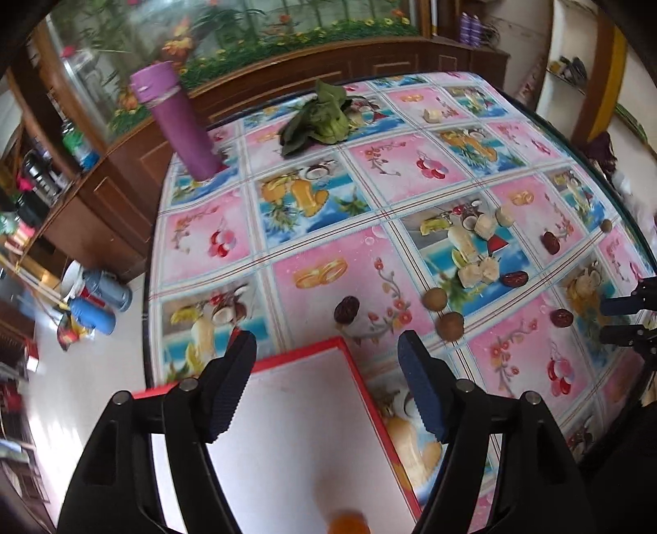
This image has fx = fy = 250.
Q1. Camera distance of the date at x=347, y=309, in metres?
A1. Approximately 0.216 m.

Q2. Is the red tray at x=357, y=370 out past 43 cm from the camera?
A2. Nope

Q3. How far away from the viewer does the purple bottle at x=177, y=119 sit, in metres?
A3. Roughly 0.269 m.

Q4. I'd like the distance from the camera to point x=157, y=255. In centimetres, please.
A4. I'd say 28.8 cm.

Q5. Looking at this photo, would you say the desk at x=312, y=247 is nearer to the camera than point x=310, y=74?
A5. Yep

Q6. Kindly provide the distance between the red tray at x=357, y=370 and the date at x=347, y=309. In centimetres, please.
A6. roughly 5.3 cm

